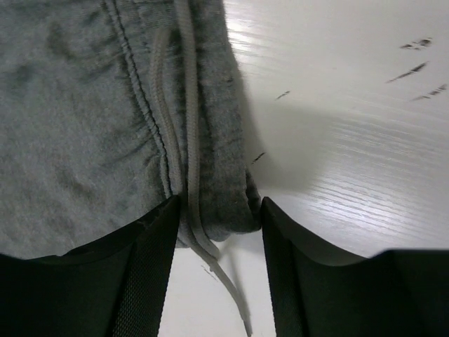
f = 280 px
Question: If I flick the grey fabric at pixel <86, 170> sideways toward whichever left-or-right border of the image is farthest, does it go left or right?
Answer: right

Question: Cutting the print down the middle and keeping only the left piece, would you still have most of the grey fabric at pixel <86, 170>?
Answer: yes

